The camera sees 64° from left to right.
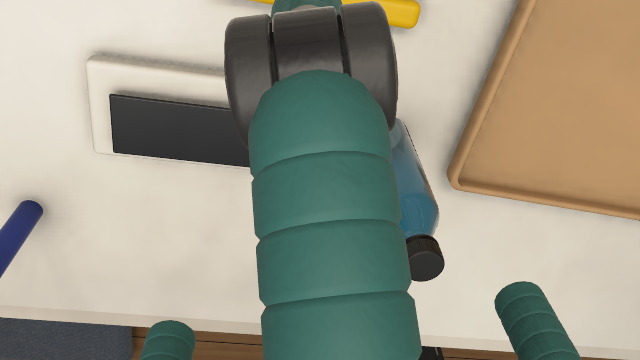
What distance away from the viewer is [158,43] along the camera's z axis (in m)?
0.332

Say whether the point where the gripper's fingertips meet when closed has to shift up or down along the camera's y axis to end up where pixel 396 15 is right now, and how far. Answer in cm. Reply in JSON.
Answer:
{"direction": "up", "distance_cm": 11.6}

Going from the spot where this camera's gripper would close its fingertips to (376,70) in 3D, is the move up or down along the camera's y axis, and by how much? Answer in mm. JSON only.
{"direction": "up", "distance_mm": 25}

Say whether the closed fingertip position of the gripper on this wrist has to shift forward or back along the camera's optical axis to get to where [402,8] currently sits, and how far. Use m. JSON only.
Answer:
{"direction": "forward", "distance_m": 0.181}

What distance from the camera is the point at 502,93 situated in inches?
14.03

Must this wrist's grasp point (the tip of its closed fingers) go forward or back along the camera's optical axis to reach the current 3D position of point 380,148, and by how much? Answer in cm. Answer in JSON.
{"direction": "back", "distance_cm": 8.6}

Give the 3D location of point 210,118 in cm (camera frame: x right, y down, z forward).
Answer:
(-7.2, -4.1, 33.7)

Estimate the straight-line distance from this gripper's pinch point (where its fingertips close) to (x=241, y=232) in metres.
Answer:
0.300

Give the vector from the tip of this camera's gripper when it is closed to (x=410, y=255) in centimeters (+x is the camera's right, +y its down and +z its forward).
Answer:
(4.2, 2.3, 12.5)

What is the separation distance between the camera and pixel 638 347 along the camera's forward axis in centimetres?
53.2

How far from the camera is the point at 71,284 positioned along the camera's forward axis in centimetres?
44.6

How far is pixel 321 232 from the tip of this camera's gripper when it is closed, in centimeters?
9.2

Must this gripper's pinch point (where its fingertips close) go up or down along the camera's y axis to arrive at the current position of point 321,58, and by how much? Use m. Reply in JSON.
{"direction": "up", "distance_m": 0.026}

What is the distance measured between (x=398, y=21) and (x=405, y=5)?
0.010 meters

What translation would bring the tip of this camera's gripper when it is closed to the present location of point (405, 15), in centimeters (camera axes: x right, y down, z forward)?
(4.9, -11.6, 18.3)

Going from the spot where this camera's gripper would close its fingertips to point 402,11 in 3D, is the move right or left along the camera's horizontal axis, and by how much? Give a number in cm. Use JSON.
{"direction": "right", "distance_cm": 4.7}

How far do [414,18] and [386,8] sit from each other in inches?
0.76

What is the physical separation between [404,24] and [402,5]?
12 mm

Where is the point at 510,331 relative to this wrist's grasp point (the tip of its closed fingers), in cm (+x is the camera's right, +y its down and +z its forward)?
(4.7, 2.5, 0.3)

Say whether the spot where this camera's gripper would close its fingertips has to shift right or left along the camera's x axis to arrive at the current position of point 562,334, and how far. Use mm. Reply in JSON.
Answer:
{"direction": "right", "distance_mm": 57}
